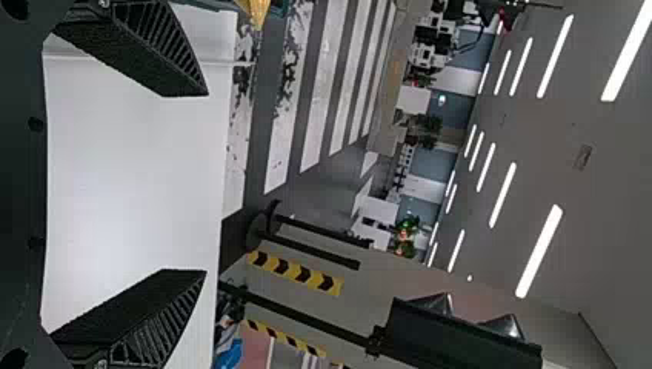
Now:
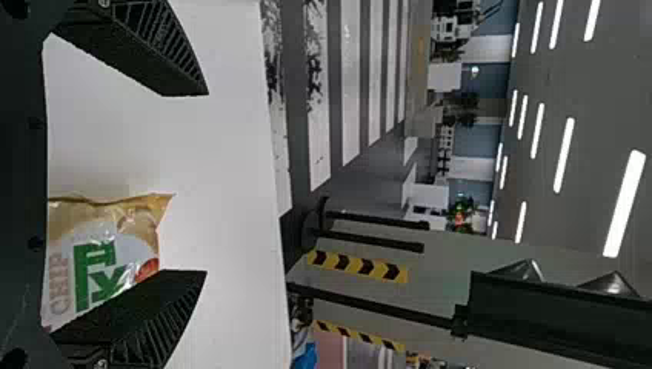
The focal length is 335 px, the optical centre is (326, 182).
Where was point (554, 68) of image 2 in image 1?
[509, 114]
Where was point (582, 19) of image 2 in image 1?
[538, 76]
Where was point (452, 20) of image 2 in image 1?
[430, 49]
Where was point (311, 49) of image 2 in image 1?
[287, 59]
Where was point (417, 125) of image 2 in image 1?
[379, 141]
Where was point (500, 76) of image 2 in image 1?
[464, 108]
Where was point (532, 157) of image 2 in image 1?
[477, 190]
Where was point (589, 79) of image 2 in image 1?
[535, 132]
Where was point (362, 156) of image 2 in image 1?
[320, 165]
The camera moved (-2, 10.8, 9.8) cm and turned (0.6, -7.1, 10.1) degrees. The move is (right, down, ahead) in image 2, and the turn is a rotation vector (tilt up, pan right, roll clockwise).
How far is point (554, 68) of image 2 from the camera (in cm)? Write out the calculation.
Match in image 1: (509, 114)
Lens distortion: small
Without the rotation = (509, 114) rotated by (-0.6, 7.1, -10.1) degrees = (550, 75)
Shift in y = 75 - 68 = 7 px, too small to triangulate
Estimated depth ≈ 669.1 cm
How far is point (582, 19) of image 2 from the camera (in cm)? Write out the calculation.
Match in image 1: (538, 76)
Lens distortion: small
Without the rotation = (538, 76) rotated by (-0.6, 7.1, -10.1) degrees = (576, 28)
Shift in y = 28 - 19 = 9 px, too small to triangulate
Estimated depth ≈ 536.3 cm
